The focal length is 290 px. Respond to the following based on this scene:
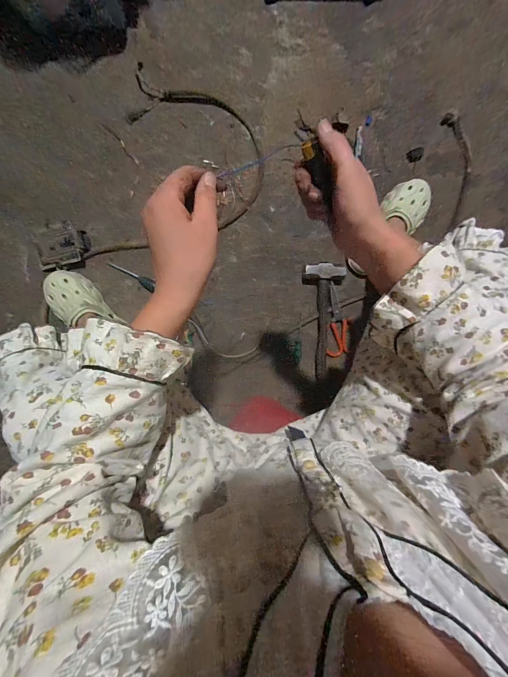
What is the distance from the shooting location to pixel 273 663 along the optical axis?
0.515ft

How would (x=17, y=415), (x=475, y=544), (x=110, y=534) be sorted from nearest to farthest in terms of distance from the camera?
1. (x=475, y=544)
2. (x=110, y=534)
3. (x=17, y=415)

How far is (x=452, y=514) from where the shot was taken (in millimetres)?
208

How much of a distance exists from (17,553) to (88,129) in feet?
2.840

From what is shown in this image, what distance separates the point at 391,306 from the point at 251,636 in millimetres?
297

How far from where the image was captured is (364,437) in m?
0.444

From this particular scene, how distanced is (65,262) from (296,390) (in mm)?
665

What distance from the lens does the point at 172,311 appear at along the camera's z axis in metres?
0.263

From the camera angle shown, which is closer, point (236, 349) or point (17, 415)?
point (17, 415)

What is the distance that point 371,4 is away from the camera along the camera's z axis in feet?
2.284

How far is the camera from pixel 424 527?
0.722 ft

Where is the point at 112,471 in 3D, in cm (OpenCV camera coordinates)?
(-12.8, 12.0, 26.3)

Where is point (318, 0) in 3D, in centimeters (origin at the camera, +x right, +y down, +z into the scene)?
(15.6, -81.6, 70.0)

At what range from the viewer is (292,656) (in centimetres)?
15.8

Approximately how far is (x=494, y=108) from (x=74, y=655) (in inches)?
45.41

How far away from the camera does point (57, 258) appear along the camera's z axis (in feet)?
2.318

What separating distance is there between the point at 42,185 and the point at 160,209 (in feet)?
2.167

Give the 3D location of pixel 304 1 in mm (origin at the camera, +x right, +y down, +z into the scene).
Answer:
(121, -811, 699)

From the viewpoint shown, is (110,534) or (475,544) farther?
(110,534)

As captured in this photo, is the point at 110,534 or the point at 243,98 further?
the point at 243,98

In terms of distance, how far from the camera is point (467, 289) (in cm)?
29.6

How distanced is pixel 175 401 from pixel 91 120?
734 millimetres

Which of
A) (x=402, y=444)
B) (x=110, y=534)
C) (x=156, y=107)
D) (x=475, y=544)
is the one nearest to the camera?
(x=475, y=544)
